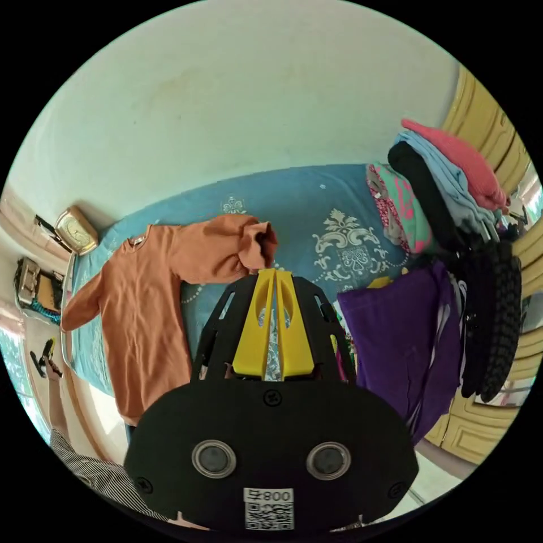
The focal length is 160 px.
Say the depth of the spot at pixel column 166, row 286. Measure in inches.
21.4 inches
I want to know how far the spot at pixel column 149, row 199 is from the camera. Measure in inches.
28.2 inches
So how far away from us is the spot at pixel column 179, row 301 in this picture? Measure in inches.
21.4 inches
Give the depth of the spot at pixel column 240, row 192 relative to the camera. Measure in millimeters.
683 millimeters
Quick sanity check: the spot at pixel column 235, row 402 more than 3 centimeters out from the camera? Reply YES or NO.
YES
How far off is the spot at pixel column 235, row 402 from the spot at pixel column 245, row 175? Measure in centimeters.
89.5 centimeters
